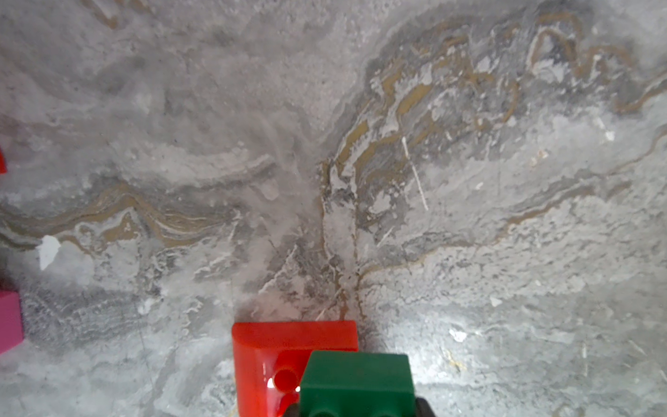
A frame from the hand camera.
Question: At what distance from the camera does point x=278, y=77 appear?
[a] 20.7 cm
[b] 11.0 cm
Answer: b

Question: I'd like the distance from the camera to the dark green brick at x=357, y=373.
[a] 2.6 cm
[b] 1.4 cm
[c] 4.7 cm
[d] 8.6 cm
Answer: d

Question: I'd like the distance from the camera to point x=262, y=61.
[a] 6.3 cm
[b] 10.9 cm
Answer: b

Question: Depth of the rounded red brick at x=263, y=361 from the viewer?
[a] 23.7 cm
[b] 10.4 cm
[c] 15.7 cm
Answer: b

